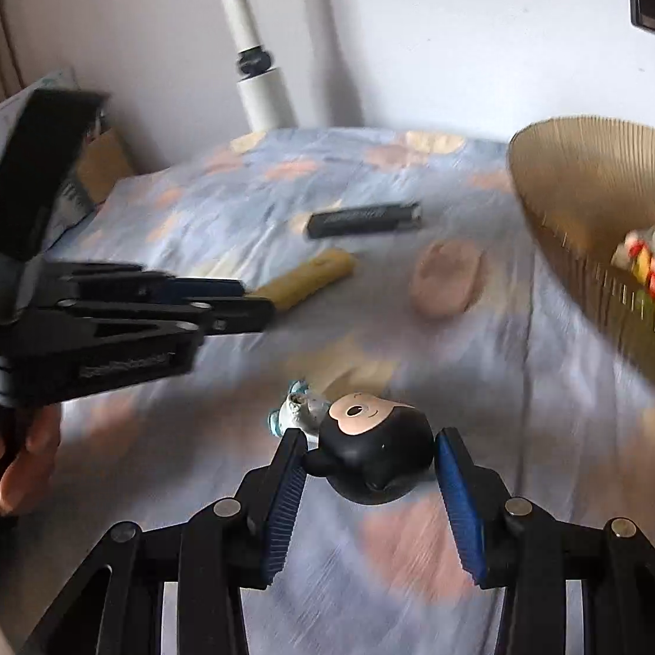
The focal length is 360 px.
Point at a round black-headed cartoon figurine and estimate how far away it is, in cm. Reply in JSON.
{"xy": [374, 449], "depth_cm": 10.3}
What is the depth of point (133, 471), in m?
0.157
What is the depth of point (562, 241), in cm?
10.0
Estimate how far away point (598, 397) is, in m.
0.141
